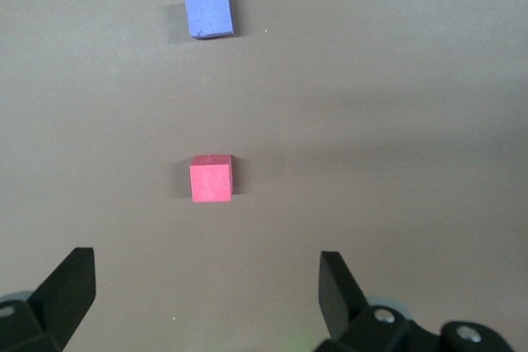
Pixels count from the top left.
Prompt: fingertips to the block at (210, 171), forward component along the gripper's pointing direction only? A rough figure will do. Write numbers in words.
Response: forty-two centimetres

